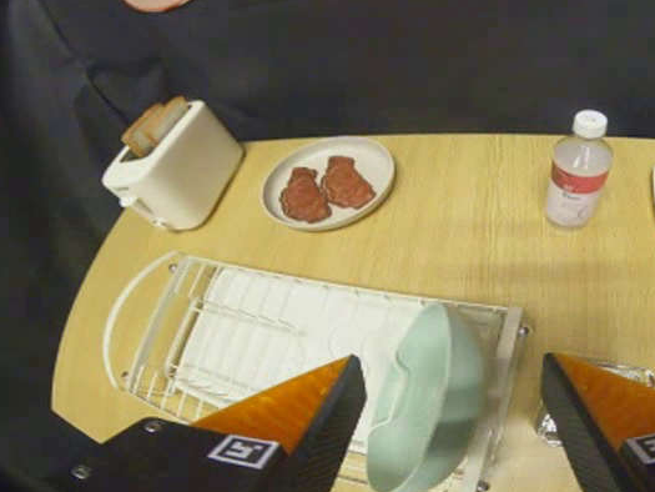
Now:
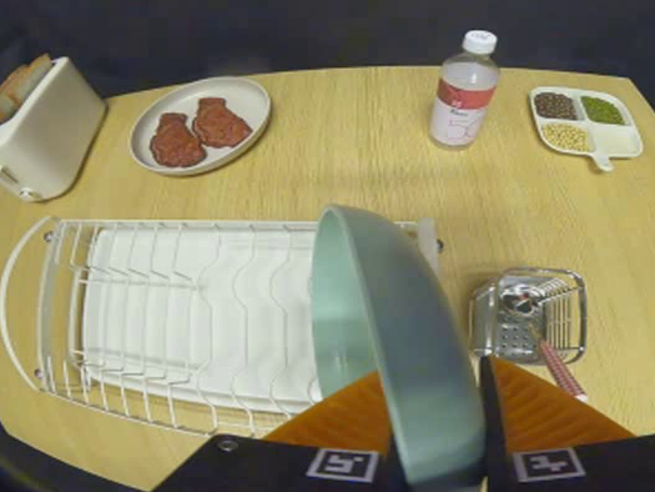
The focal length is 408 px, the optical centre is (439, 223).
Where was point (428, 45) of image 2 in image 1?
[550, 111]
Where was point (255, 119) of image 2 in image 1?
[379, 183]
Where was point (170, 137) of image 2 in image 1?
[299, 192]
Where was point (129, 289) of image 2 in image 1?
[237, 324]
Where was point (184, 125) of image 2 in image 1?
[313, 181]
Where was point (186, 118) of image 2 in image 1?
[316, 174]
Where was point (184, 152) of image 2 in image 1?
[310, 209]
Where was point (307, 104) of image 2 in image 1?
[430, 171]
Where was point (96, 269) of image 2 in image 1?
[211, 302]
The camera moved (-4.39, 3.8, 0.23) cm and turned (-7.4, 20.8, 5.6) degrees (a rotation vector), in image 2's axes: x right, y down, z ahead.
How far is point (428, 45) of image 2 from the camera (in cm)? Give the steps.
Same point in image 1: (550, 111)
Lens distortion: too large to triangulate
Depth by eye ≈ 53.4 cm
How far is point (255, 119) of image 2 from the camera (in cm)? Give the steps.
Same point in image 1: (379, 183)
Lens distortion: too large to triangulate
Depth by eye ≈ 44.6 cm
